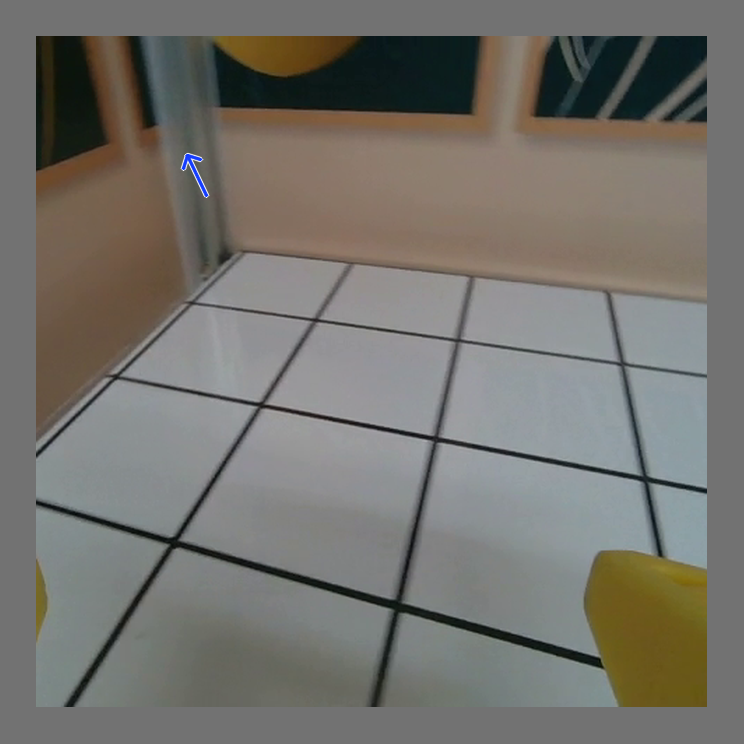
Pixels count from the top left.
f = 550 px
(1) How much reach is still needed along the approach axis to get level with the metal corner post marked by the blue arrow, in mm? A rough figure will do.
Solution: 434
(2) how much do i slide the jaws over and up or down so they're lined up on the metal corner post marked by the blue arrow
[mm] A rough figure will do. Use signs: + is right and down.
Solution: (-106, -31)
